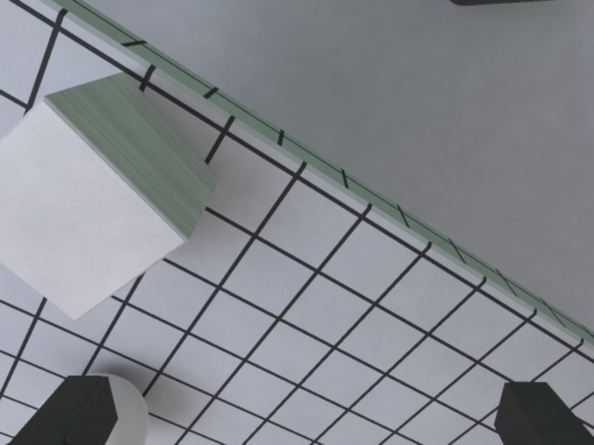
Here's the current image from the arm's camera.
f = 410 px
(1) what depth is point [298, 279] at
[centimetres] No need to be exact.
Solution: 20 centimetres, roughly.
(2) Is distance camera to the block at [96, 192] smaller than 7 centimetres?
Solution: no
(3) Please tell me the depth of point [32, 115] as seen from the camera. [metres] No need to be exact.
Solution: 0.11 metres, roughly.
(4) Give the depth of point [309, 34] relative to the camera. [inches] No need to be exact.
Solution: Somewhere near 30 inches.
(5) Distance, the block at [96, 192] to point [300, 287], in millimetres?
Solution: Around 110 millimetres.
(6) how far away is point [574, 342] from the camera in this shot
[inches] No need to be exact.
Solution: 8 inches.
